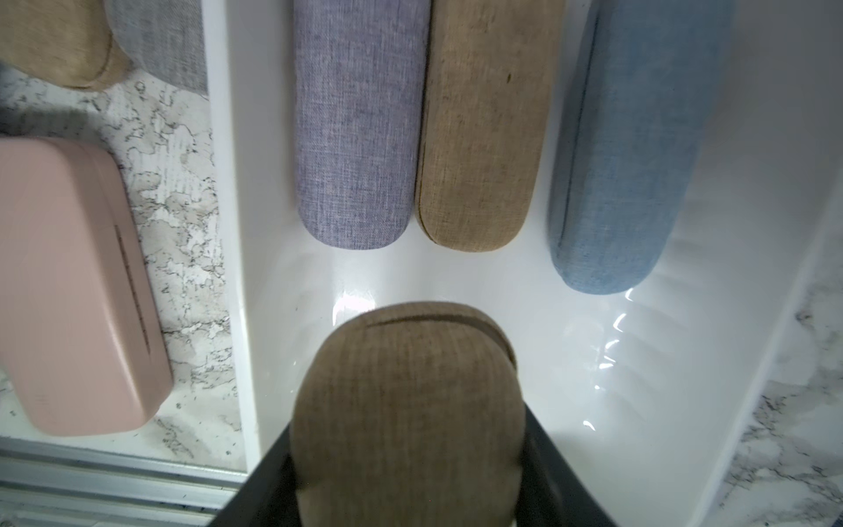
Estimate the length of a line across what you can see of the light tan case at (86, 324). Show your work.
True size ~ 16.0 cm
Endpoints: (86, 144), (86, 434)
Size in pixels = 434 - 144 = 290 px
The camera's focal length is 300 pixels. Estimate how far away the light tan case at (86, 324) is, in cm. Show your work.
Distance from the camera = focal length * true size / size in pixels = 300 * 16.0 / 290 = 16.6 cm
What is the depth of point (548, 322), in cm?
20.7
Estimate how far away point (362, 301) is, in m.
0.196
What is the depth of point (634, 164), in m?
0.148
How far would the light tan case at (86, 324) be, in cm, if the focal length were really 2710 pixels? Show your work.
Distance from the camera = focal length * true size / size in pixels = 2710 * 16.0 / 290 = 149.5 cm
